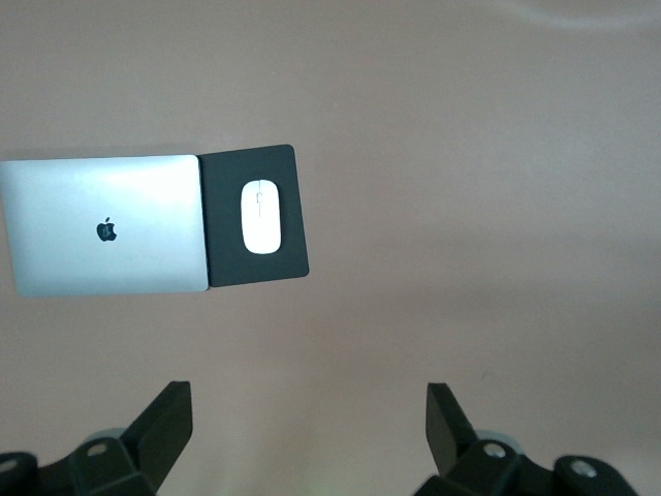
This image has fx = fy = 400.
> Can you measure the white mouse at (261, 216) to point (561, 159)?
47.9 centimetres
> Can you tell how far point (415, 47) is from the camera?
59.8 centimetres
